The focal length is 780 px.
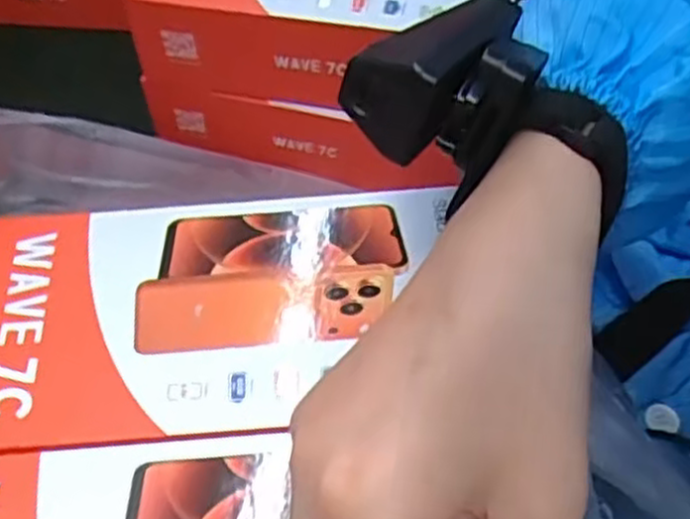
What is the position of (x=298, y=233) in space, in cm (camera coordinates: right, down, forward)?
(-1.7, -1.0, 28.6)

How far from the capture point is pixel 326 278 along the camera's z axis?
276mm

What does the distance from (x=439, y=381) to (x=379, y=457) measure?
0.022m

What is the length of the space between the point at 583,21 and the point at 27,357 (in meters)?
0.217

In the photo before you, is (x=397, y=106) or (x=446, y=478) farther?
(x=397, y=106)

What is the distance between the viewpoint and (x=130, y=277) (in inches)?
10.92

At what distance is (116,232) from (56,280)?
0.092 feet

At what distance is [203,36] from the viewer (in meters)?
0.372

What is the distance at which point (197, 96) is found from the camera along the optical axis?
410 mm

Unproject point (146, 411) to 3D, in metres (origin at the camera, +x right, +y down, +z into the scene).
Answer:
(-0.065, 0.049, 0.252)

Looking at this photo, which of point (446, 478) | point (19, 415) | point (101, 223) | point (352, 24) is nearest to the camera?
point (446, 478)

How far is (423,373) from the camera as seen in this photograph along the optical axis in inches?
7.22

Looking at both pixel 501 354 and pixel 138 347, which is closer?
pixel 501 354

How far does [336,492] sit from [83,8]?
1.393ft

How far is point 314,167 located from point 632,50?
0.681 ft

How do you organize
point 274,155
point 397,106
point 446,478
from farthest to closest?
point 274,155 → point 397,106 → point 446,478

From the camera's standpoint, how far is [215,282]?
10.87 inches

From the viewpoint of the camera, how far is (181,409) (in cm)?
25.2

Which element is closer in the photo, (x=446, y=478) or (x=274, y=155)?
(x=446, y=478)

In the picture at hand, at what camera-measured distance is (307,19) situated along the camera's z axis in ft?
1.149

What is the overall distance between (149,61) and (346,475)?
11.14 inches

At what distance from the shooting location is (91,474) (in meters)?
0.242

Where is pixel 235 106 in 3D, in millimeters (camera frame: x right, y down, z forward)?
(-58, -81, 408)
